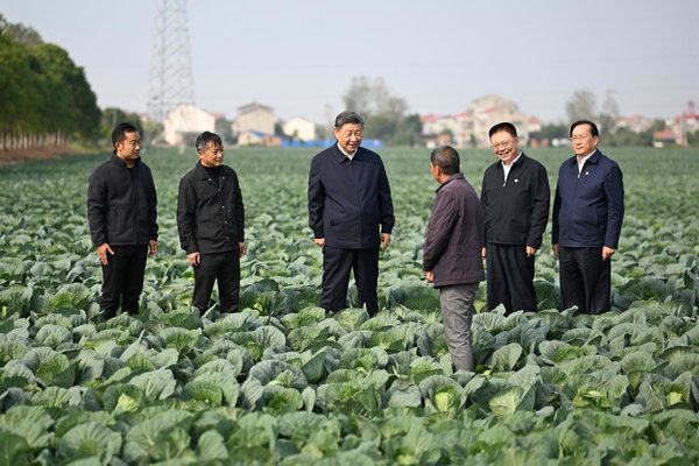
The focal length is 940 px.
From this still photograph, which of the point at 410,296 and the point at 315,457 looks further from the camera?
the point at 410,296

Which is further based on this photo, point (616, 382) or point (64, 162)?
point (64, 162)

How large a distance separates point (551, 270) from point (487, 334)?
360 cm

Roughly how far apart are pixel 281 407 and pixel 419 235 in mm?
8621

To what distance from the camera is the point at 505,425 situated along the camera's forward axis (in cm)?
441

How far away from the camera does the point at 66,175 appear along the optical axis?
3170 cm

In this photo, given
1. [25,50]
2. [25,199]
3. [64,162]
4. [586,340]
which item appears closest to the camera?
[586,340]

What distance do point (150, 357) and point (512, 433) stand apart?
2173mm

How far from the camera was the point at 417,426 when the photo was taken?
4230mm

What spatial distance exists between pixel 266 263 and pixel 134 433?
568 centimetres

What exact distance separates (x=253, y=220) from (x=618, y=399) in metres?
10.9

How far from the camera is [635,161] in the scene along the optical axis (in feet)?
171

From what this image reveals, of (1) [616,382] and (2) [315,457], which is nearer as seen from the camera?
(2) [315,457]

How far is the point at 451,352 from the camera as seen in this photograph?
220 inches

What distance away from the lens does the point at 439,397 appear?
4.91 meters

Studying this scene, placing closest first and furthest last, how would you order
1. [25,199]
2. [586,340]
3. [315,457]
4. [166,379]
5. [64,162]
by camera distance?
[315,457]
[166,379]
[586,340]
[25,199]
[64,162]

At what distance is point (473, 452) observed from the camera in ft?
13.5

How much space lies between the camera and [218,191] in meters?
6.80

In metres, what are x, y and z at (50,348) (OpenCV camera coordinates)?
(-1.69, 0.66, 5.34)

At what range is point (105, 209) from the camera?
21.8 feet

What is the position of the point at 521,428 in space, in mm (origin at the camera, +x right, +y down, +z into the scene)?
(802, 911, 4410)

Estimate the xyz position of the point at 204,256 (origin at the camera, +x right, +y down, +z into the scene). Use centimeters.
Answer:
(-105, 17, 681)

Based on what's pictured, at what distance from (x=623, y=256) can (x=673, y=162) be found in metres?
41.9
